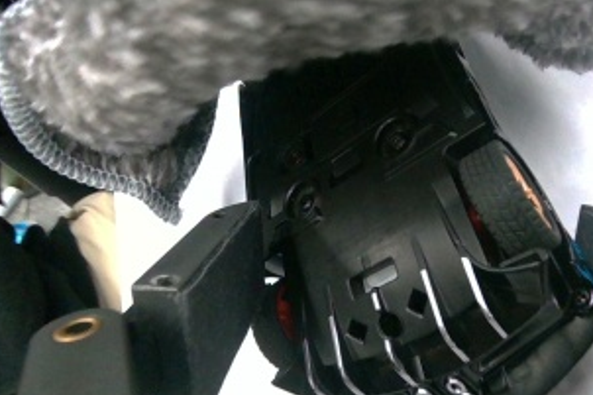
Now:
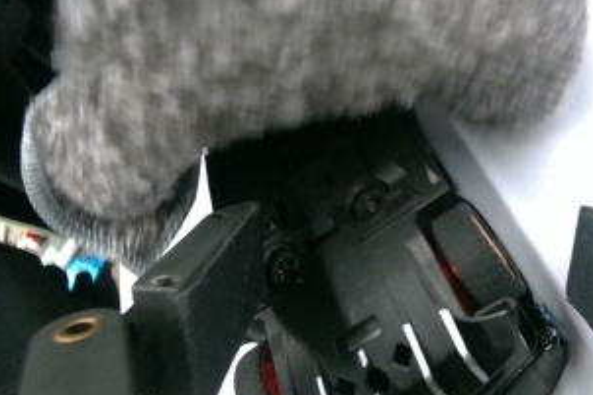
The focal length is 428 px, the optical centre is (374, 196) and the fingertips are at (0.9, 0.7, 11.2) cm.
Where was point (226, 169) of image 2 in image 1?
[255, 100]
